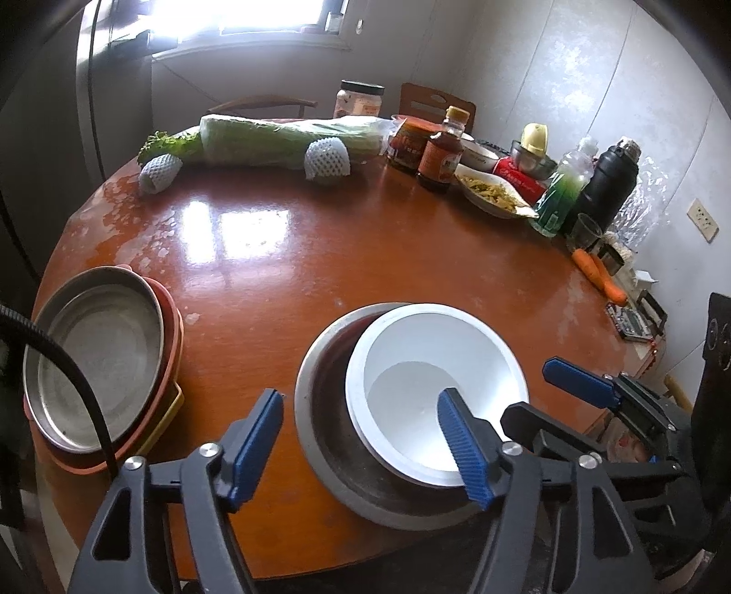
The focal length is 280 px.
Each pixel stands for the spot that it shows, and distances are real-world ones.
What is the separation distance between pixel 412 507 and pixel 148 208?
16.74 inches

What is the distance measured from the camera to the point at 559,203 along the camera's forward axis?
395 millimetres

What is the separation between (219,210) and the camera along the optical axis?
11.40 inches

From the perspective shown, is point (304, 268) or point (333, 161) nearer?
point (304, 268)

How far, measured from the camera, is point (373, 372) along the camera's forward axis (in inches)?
6.73

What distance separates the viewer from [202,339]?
0.632 ft

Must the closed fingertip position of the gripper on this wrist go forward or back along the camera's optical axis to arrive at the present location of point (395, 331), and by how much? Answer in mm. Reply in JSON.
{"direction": "forward", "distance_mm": 38}

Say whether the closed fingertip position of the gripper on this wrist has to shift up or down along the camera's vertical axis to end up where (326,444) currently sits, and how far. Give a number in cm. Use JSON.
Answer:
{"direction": "down", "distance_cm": 3.2}

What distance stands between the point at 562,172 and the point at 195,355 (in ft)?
1.955

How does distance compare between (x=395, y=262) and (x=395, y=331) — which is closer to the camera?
(x=395, y=331)

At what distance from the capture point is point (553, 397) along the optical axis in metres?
0.230

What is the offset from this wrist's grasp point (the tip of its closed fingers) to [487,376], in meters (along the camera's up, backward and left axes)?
(-0.003, -0.041, -0.083)

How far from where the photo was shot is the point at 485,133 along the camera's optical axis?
1.056 metres

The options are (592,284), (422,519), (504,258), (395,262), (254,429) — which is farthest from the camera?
(592,284)

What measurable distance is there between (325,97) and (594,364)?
1.452 meters

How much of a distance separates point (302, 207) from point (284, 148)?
0.378ft

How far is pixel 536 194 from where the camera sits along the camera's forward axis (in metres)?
0.465

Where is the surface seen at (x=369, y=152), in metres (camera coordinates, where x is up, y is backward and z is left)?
(0.258, -0.380, -0.011)

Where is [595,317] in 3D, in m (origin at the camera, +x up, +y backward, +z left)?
(0.003, -0.339, -0.378)

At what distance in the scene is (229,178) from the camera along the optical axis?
0.337 meters

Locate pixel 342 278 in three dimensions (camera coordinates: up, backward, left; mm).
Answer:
(39, -261, 19)

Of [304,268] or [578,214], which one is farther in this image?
[578,214]

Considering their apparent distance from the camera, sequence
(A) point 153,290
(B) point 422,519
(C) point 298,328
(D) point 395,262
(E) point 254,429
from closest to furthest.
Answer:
(E) point 254,429 < (B) point 422,519 < (A) point 153,290 < (C) point 298,328 < (D) point 395,262

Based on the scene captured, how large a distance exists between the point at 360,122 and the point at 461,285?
307mm

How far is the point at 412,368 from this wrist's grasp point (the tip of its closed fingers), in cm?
7.0

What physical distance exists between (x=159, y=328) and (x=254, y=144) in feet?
1.014

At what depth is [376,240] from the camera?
1.009ft
